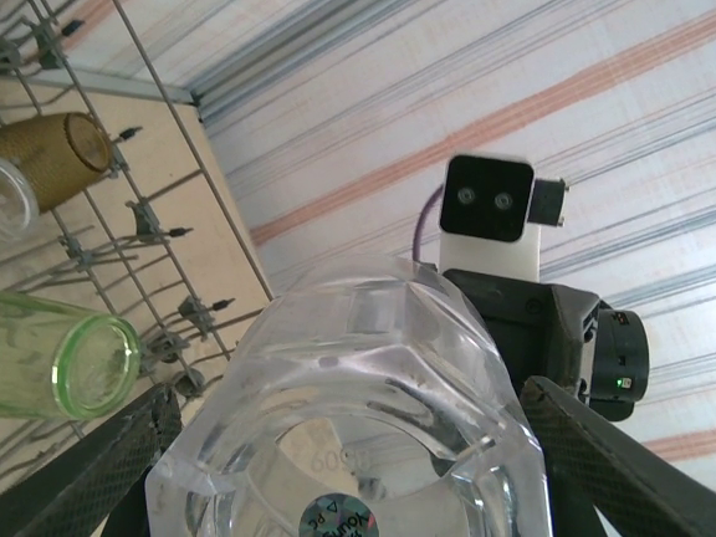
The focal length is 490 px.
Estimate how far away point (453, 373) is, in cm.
8.8
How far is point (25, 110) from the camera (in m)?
0.491
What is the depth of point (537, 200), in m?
0.243
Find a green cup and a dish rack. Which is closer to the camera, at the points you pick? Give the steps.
Green cup: pixel (26, 356), depth ≈ 25.9 cm
Dish rack: pixel (13, 45), depth ≈ 45.2 cm
Comparison: 25.9 < 45.2
Closer to the camera: green cup
